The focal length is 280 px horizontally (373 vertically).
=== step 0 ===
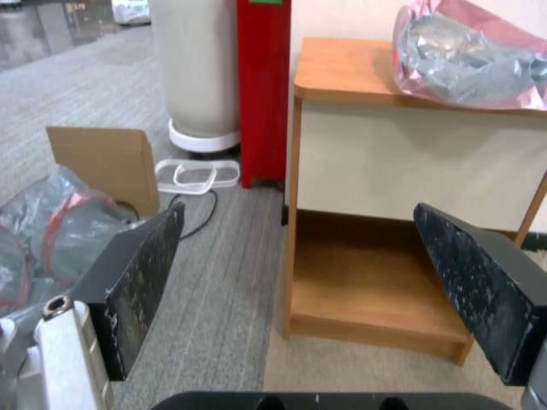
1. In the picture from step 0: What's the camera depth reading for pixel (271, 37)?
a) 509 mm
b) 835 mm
b) 835 mm
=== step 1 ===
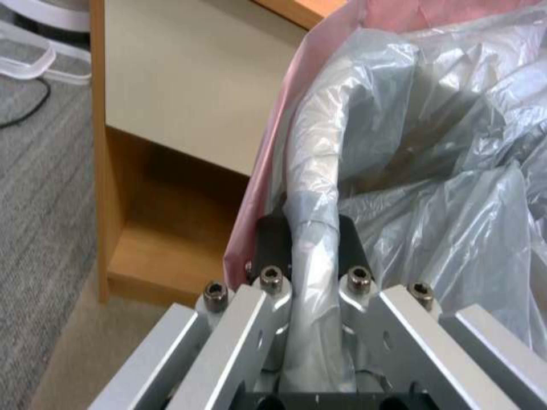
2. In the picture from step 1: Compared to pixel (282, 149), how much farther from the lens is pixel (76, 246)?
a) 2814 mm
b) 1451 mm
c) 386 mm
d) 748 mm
c) 386 mm
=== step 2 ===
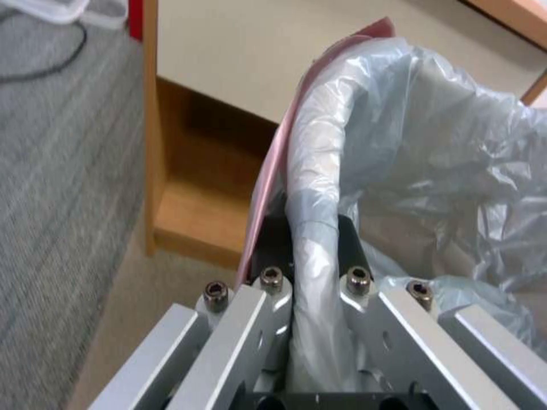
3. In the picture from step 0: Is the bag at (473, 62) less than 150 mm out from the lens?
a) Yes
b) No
b) No
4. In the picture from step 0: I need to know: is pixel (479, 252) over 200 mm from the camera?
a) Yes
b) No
b) No
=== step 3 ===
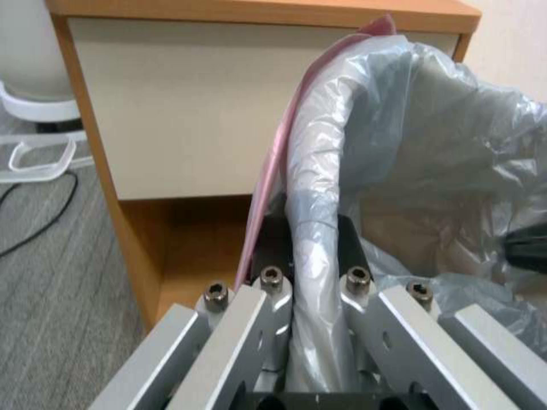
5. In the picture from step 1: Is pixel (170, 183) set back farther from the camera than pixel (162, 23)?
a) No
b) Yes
b) Yes
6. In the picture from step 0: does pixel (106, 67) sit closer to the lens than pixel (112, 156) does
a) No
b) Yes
a) No
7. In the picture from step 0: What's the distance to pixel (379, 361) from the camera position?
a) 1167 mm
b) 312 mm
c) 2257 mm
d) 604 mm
d) 604 mm
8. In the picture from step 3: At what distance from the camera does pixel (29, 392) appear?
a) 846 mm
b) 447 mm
b) 447 mm
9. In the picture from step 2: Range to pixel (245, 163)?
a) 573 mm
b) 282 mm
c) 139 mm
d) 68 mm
a) 573 mm
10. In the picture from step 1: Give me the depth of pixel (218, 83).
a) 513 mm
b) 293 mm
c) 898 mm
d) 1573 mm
b) 293 mm
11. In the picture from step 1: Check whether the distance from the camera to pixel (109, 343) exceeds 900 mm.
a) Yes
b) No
b) No
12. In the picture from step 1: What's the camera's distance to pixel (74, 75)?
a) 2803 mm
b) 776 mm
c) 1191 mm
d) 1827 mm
b) 776 mm
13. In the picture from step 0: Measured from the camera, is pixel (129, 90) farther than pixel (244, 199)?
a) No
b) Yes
b) Yes
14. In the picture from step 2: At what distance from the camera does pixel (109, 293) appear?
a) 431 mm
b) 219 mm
a) 431 mm
